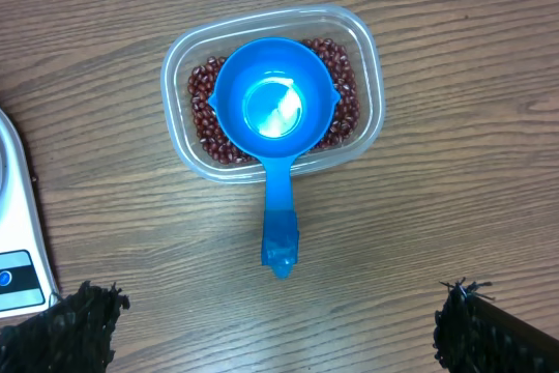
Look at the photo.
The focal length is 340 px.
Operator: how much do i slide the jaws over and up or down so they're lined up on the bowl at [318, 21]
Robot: I'd say 2.5 cm right and 7.8 cm up.
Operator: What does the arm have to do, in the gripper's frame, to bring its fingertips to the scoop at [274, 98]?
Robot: It's 0.7 cm left, 2.1 cm up and 20.8 cm forward.
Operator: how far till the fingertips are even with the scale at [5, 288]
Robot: 16.2 cm more.
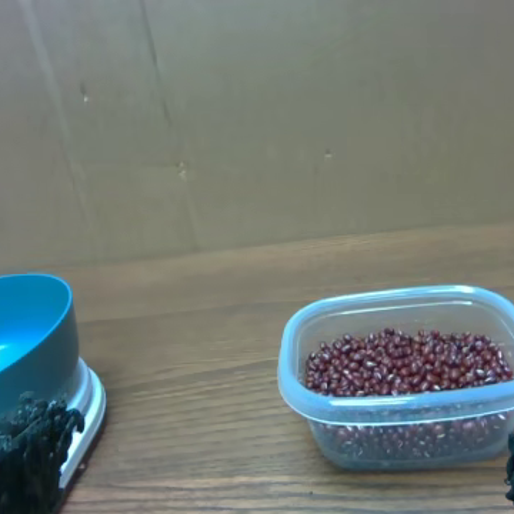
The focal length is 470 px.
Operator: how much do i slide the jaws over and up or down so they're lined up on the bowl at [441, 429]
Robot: I'd say 7.9 cm right and 12.2 cm down.
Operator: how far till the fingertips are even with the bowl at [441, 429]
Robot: 12.0 cm more.
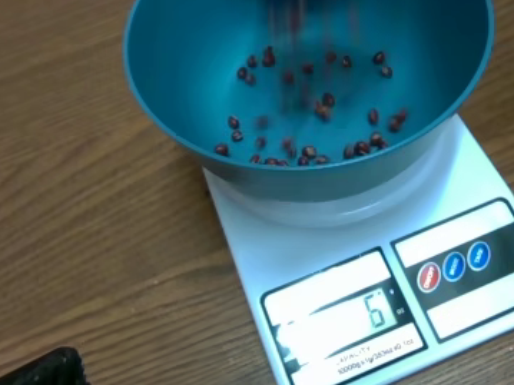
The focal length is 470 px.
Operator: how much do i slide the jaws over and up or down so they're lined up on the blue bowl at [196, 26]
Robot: I'd say 6.6 cm left and 5.1 cm up.
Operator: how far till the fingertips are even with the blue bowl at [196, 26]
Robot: 20.6 cm more.
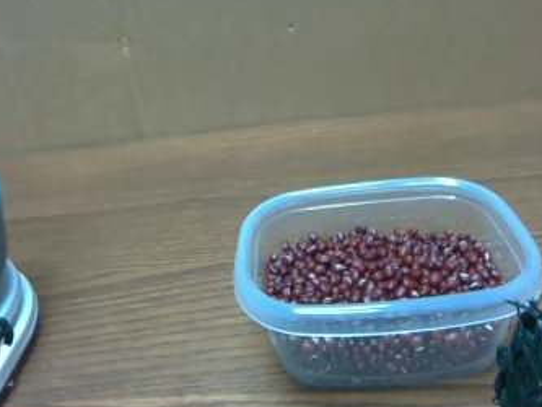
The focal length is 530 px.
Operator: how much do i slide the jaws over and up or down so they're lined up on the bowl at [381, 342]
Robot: I'd say 6.0 cm right and 12.3 cm down.
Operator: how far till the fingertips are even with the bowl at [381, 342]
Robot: 12.0 cm more.
